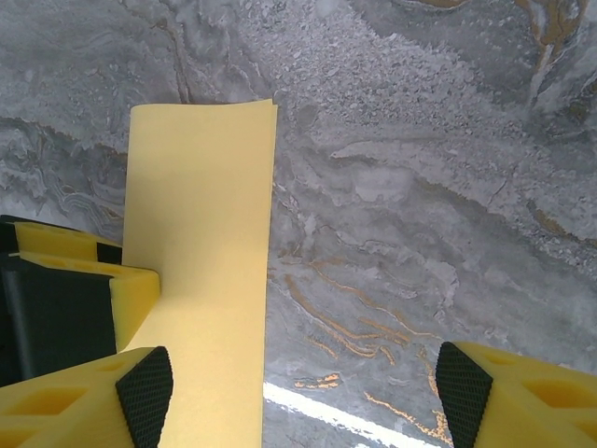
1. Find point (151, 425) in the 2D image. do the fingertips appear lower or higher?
Higher.
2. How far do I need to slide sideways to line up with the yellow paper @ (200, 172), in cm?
Left 5.6 cm.
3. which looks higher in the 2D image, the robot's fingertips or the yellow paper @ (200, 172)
The yellow paper @ (200, 172).
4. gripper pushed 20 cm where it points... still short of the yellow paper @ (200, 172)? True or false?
False.
